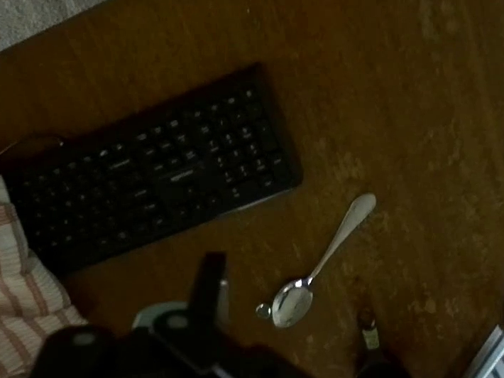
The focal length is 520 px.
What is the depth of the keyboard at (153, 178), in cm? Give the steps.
Actual span ≈ 13.7 cm
Opposite edges: (129, 117), (175, 232)
Span in the image = √((175 − 129)² + (232 − 117)²) = 124 px
Distance from the camera = focal length × actual span / span in the image = 520 × 13.7 / 124 = 57.5 cm
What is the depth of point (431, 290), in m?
0.634
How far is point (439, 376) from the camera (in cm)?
68.8
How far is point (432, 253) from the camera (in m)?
0.613
